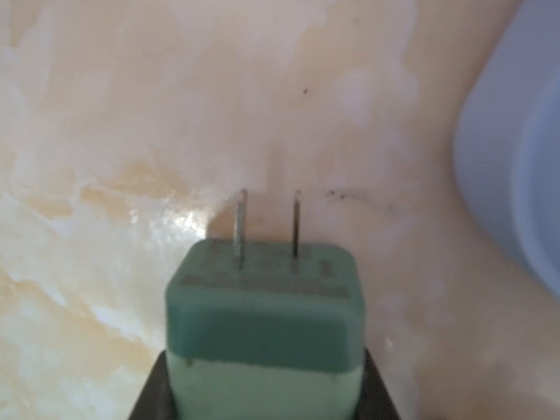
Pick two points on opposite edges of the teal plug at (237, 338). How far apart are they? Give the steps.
Actual size ≈ 3.9 cm
Opposite edges: (167, 338), (363, 340)
Size in the image = √((363 − 167)² + (340 − 338)²) = 196 px
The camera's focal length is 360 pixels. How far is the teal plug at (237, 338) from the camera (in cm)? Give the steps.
Distance = focal length × actual size / size in the image = 360 × 3.9 / 196 = 7.2 cm
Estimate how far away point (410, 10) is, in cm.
7.8
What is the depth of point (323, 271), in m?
0.079
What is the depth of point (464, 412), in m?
0.097
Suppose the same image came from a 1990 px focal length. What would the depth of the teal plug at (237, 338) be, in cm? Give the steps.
Distance = focal length × actual size / size in the image = 1990 × 3.9 / 196 = 39.6 cm
